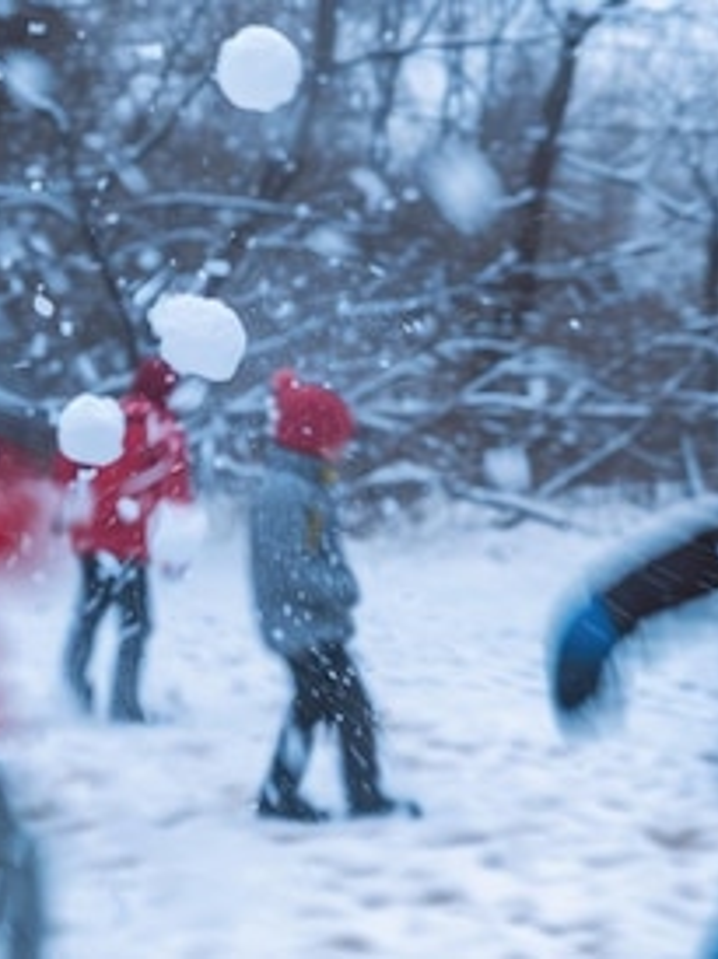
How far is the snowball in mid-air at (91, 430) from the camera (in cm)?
729.3
